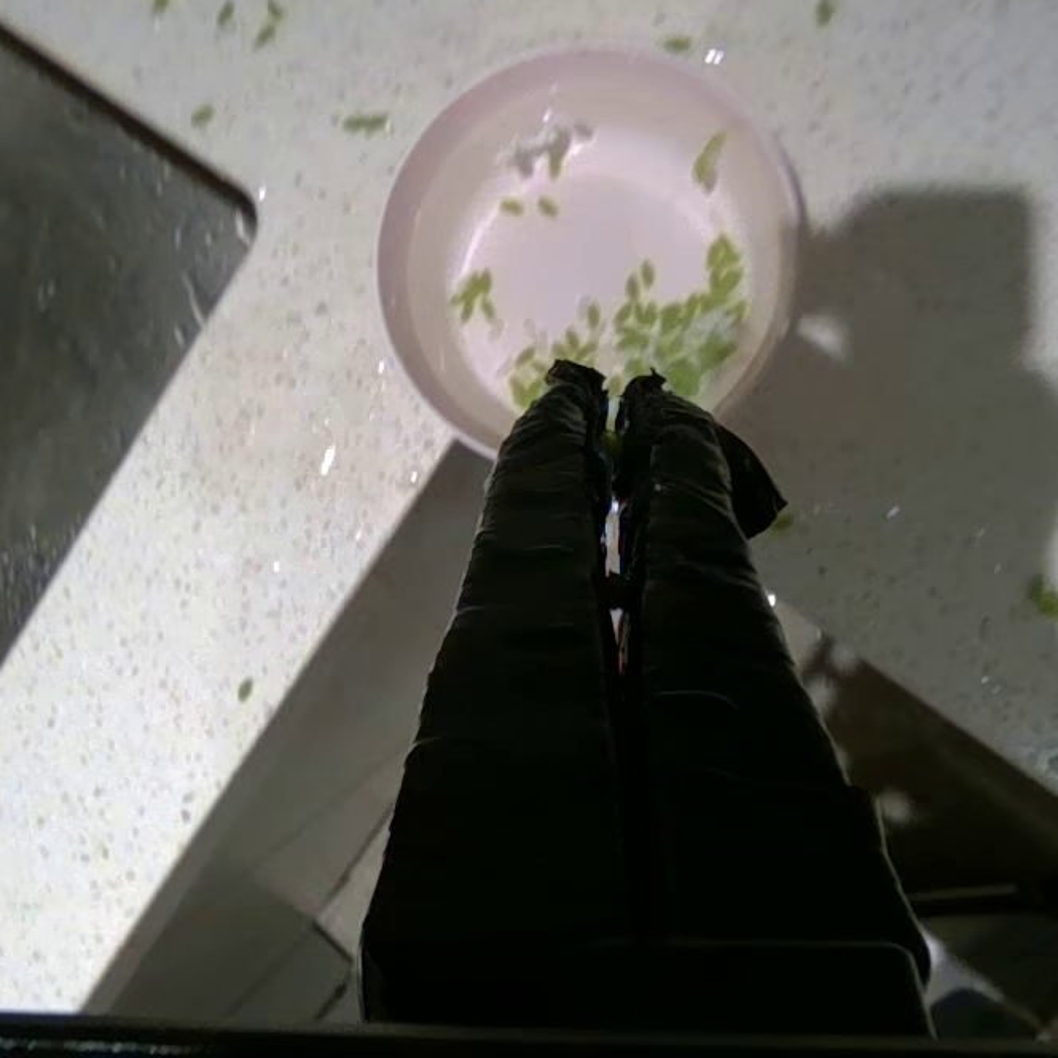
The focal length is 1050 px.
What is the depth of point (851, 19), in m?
0.318
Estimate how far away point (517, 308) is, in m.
0.343
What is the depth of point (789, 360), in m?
0.327
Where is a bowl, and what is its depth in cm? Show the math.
Pixel: (593, 211)
Opposite edges: (380, 277), (801, 206)
Span in pixels = sqrt((801 - 380)**2 + (277 - 206)**2) = 427 px
Real span ~ 13.6 cm
Depth = focal length * real span / span in pixels = 1050 * 13.6 / 427 = 33.4 cm
